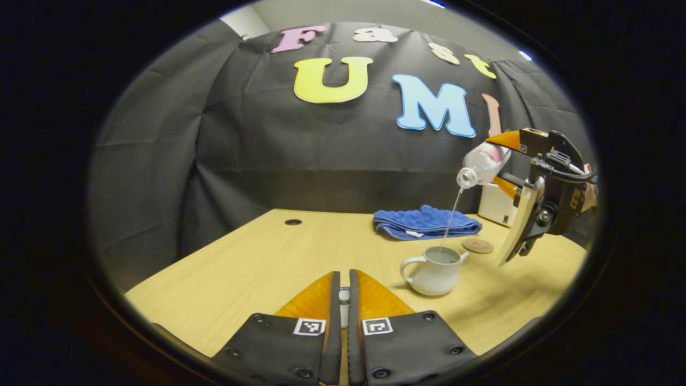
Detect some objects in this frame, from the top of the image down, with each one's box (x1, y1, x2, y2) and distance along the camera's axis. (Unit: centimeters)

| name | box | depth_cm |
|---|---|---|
| yellow letter U | [294, 57, 373, 103] | 55.3 |
| blue letter M | [392, 74, 476, 138] | 54.5 |
| blue towel | [374, 205, 482, 240] | 47.8 |
| round brown coaster | [462, 239, 494, 254] | 33.3 |

